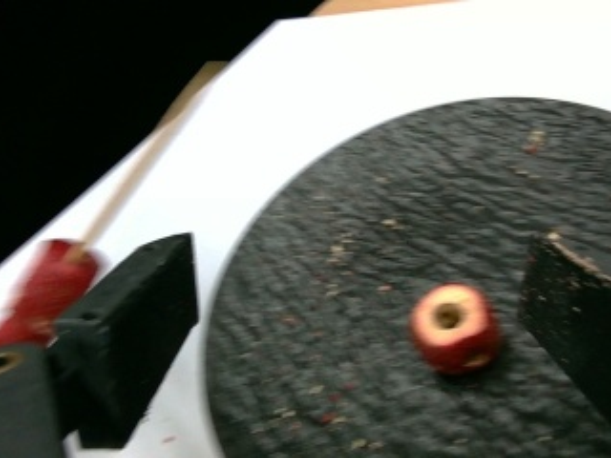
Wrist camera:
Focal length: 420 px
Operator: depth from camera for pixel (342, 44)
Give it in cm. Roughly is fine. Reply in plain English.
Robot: From the lens, pixel (342, 44) is about 40 cm away.
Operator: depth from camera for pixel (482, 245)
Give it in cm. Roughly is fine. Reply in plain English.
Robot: From the lens, pixel (482, 245) is about 17 cm away.
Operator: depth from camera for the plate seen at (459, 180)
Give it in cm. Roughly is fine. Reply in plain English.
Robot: From the lens, the plate seen at (459, 180) is about 20 cm away.
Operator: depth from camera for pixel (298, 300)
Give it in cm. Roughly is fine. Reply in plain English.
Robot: From the lens, pixel (298, 300) is about 20 cm away.
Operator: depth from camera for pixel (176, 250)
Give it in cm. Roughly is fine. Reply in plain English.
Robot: From the lens, pixel (176, 250) is about 9 cm away.
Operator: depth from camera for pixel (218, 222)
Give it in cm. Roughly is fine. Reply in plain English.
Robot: From the lens, pixel (218, 222) is about 31 cm away.
